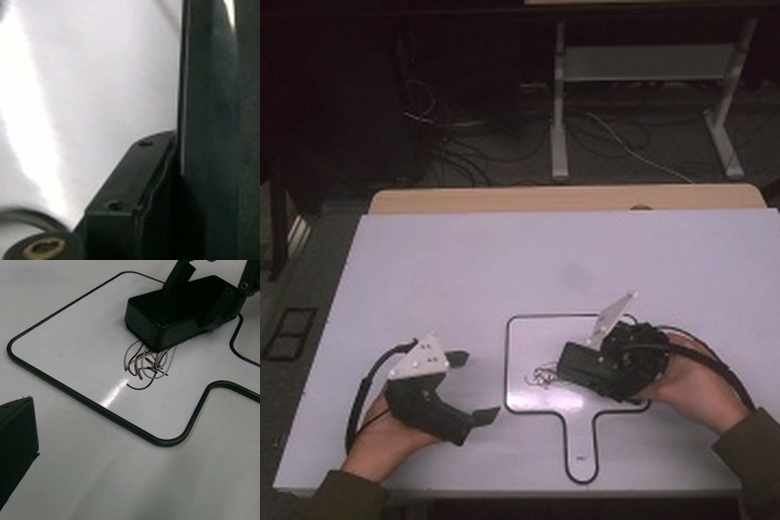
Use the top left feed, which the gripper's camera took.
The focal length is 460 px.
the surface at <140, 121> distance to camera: 12.0 centimeters
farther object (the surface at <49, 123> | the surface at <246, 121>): the surface at <49, 123>
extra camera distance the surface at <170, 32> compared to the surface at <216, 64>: 4.1 centimeters
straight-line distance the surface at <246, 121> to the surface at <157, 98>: 4.5 centimeters
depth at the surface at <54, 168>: 12.2 centimeters
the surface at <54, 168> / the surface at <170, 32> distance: 4.5 centimeters
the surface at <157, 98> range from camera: 12.0 centimeters
